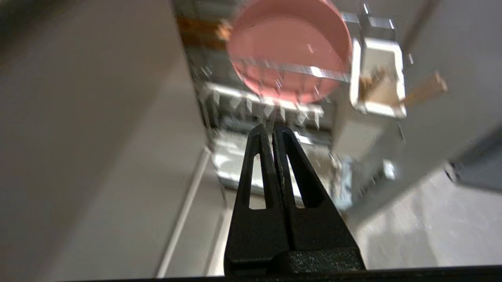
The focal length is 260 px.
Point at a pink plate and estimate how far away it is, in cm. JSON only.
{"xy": [290, 31], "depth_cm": 42.2}
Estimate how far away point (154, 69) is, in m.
0.273
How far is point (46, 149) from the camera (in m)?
0.172
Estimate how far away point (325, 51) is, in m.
0.419
